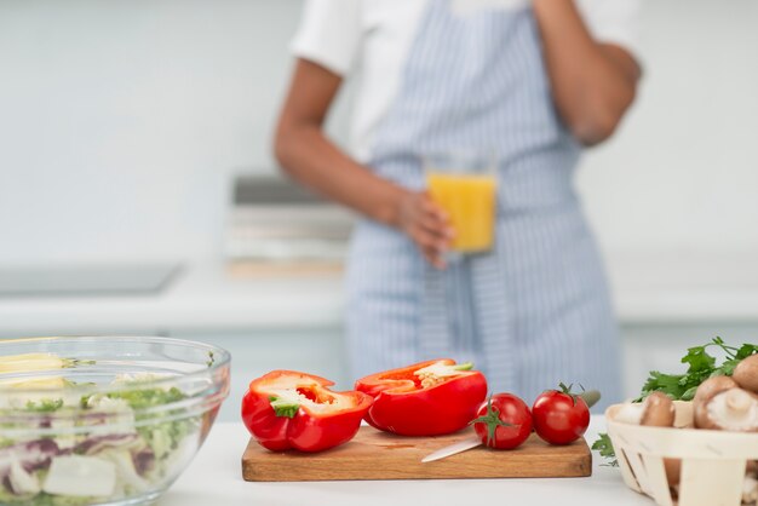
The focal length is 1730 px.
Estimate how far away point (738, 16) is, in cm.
283.0
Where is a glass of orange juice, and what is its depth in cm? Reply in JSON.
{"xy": [465, 196], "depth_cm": 195.6}
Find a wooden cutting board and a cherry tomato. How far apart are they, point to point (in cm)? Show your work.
Wooden cutting board: pixel (409, 458), depth ~ 126.2 cm
Cherry tomato: pixel (560, 415), depth ~ 127.4 cm
Difference in the image plane ~ 11.4 cm
Depth difference = 127.4 - 126.2 = 1.2 cm
Straight-line distance = sqrt(difference in the image plane**2 + depth difference**2) = sqrt(11.4**2 + 1.2**2) = 11.5 cm
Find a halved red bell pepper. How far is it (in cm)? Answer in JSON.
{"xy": [302, 412], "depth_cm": 126.5}
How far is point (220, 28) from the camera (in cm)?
284.1
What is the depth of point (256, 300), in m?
2.298
